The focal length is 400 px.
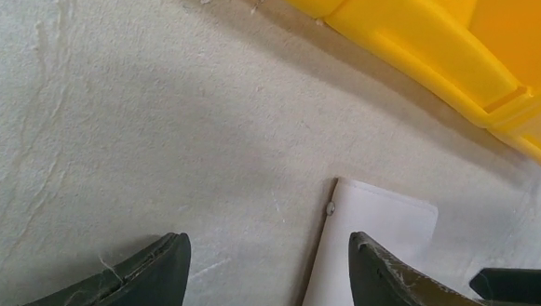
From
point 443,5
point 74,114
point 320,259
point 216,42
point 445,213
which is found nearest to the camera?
point 74,114

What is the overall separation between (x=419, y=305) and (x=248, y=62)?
0.374 feet

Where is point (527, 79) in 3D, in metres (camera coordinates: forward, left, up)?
(0.187, -0.123, 0.035)

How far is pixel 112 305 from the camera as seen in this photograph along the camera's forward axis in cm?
8.3

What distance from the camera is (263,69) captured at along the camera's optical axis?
165mm

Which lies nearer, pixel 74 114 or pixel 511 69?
pixel 74 114

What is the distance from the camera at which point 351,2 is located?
136mm

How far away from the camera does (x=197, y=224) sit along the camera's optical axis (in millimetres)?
160

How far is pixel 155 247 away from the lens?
0.397ft

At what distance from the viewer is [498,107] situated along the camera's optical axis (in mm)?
189

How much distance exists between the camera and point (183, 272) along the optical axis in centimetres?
14.1

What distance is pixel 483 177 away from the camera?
0.859 ft

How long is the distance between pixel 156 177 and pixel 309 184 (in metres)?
0.071

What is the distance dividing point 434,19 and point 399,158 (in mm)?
86

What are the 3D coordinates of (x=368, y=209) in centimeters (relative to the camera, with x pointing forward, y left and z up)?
(19.0, -4.7, -2.8)

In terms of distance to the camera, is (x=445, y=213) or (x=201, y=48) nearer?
(x=201, y=48)

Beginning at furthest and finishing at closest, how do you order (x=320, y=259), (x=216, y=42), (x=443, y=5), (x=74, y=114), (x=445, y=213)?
1. (x=445, y=213)
2. (x=443, y=5)
3. (x=320, y=259)
4. (x=216, y=42)
5. (x=74, y=114)

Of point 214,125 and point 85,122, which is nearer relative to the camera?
point 85,122

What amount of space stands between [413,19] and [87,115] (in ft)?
0.390

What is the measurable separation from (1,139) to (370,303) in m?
0.120

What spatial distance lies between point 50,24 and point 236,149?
0.075m

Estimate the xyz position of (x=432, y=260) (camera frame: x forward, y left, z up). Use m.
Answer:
(0.246, -0.103, -0.069)

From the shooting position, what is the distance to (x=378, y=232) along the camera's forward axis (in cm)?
19.5
